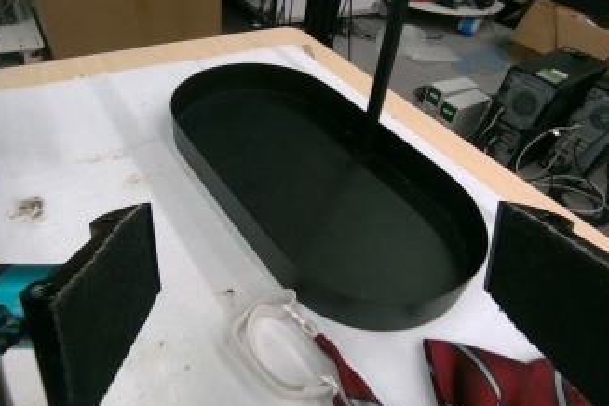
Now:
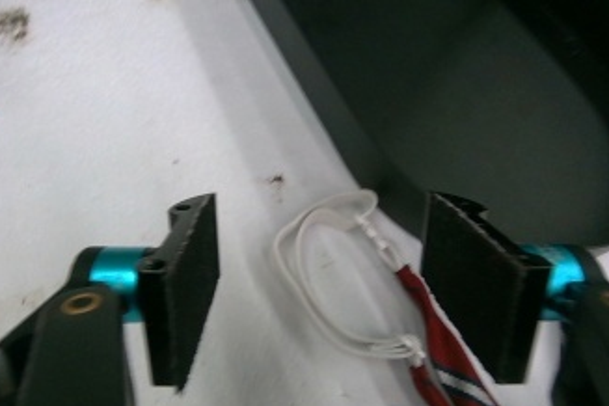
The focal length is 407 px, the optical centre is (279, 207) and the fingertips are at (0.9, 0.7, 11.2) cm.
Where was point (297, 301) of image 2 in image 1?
[252, 367]
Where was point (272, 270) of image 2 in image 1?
[233, 351]
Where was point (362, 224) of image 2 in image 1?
[288, 311]
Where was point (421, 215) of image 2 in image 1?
[324, 298]
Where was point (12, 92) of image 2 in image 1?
[34, 254]
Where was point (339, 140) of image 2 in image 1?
[267, 260]
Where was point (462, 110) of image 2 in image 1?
[346, 233]
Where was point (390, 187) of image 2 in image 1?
[303, 286]
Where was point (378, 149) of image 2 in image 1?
[290, 261]
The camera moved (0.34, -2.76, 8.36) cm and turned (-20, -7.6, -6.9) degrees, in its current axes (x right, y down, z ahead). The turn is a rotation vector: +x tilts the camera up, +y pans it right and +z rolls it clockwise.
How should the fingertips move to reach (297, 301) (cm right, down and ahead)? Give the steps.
Match in image 1: (252, 367)
Lens distortion: small
Without the rotation = (252, 367) rotated by (20, 7.6, 6.9) degrees = (297, 216)
Parallax in y = 216 - 301 = -85 px
Pixels from centre = 216 - 207 = 9 px
Depth = (focal length * move down - pixels from centre * move ahead) / parallax = (407 * (-2.76) - 9 * 8.36) / (-85) = (-1123.32 - 75.24) / (-85) = -1198.56 / (-85) = 14.1 cm
Right of the camera = (x - centre x) * depth / focal length = (297 - 279) * 14.1 / 407 = 0.6 cm
Down from the camera = (y - centre y) * depth / focal length = (301 - 207) * 14.1 / 407 = 3.3 cm
Offset = (right, down, depth) - fingertips = (0.6, 3.3, 14.1) - (0.9, 0.7, 11.2) = (-0.3, 2.6, 2.9) cm
Between the fingers? no
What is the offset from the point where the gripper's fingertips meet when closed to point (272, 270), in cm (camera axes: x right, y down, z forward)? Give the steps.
Match in image 1: (233, 351)
Lens distortion: small
Without the rotation = (233, 351) rotated by (20, 7.6, 6.9) degrees = (281, 200)
Parallax in y = 200 - 270 = -70 px
Pixels from centre = 200 - 207 = -7 px
Depth = (focal length * move down - pixels from centre * move ahead) / parallax = (407 * (-2.76) - (-7) * 8.36) / (-70) = (-1123.32 - (-58.52)) / (-70) = -1064.8 / (-70) = 15.2 cm
Right of the camera = (x - centre x) * depth / focal length = (272 - 279) * 15.2 / 407 = -0.3 cm
Down from the camera = (y - centre y) * depth / focal length = (270 - 207) * 15.2 / 407 = 2.4 cm
Offset = (right, down, depth) - fingertips = (-0.3, 2.4, 15.2) - (0.9, 0.7, 11.2) = (-1.2, 1.7, 4.0) cm
Between the fingers? no
